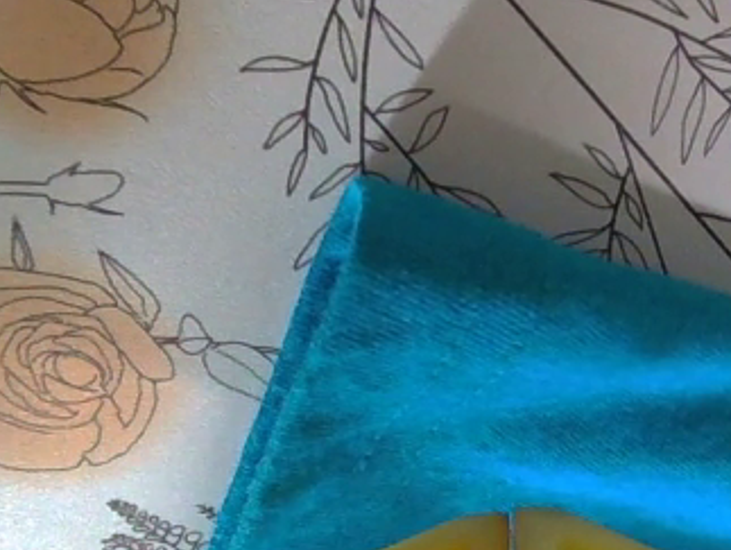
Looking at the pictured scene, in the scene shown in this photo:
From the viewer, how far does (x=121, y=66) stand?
3.62 inches

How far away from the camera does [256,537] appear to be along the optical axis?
0.381ft

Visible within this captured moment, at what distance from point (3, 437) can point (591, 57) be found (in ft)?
0.26

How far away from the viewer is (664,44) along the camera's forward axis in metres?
0.09

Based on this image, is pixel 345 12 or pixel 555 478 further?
pixel 555 478

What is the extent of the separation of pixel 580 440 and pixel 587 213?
29 millimetres

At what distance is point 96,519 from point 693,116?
87 millimetres

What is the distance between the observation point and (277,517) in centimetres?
11.5

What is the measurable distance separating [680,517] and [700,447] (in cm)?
1.3

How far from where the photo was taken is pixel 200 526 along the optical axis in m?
0.12

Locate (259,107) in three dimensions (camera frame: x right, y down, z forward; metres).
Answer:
(-0.011, -0.018, 0.094)

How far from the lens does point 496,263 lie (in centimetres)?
9.8

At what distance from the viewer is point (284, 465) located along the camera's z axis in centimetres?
11.1

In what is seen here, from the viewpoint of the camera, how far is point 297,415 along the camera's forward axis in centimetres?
10.8

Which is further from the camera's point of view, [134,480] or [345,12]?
[134,480]

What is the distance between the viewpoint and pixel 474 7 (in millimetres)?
91

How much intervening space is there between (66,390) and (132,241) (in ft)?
0.07

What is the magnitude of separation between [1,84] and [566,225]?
2.43 inches

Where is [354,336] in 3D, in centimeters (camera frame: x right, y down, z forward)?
(-0.1, 0.7, 10.1)

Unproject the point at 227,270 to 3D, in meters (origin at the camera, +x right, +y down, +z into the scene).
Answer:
(-0.015, -0.001, 0.102)
